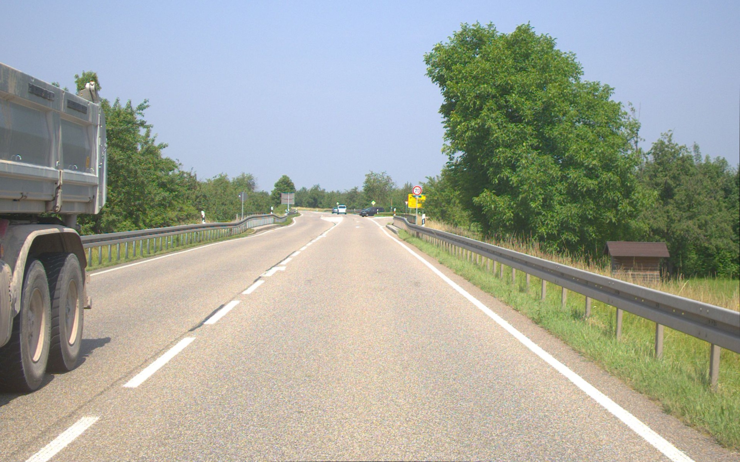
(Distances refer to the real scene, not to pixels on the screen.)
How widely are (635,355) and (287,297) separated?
946 cm

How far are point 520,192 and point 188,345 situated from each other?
4115cm

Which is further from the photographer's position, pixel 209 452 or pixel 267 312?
pixel 267 312

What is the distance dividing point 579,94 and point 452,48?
5.71m

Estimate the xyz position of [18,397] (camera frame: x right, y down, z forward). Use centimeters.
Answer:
(-274, 133, 1036)

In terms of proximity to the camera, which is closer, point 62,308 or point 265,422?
point 265,422

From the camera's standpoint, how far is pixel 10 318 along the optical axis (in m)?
9.64

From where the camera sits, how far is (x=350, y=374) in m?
12.0

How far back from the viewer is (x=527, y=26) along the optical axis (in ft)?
182

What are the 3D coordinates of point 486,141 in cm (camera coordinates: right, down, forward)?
(488, -348, 5435)

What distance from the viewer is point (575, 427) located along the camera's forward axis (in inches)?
362

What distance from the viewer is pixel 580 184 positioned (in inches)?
2137

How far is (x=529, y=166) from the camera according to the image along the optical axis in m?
52.8

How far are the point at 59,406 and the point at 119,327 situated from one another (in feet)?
21.1

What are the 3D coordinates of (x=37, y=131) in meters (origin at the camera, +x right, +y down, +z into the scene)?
(-2.56, -0.73, 10.23)

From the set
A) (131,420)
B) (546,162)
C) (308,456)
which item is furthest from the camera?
(546,162)

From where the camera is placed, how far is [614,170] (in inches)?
2120

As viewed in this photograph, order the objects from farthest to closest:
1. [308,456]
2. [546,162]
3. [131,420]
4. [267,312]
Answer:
[546,162] > [267,312] > [131,420] > [308,456]

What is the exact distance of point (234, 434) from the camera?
8.78m

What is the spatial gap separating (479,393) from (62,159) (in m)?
4.10

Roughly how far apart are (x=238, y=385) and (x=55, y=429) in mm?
2566

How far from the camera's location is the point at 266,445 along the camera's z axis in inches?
331

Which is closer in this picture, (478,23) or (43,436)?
(43,436)
